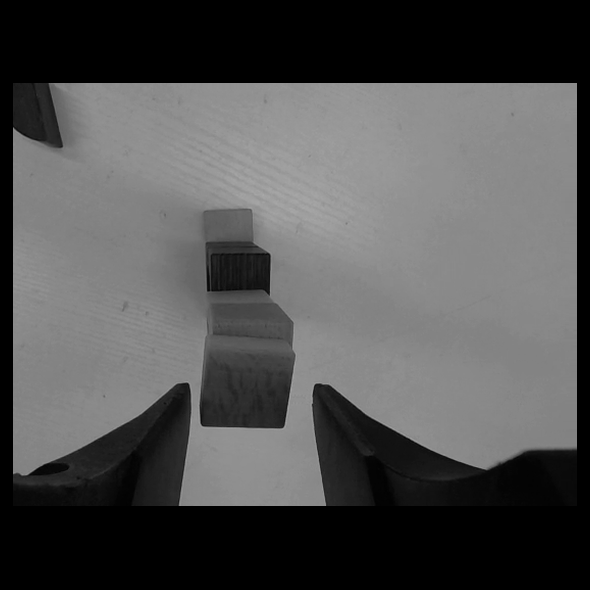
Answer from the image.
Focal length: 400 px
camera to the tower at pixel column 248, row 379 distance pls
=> About 5 inches from the camera.
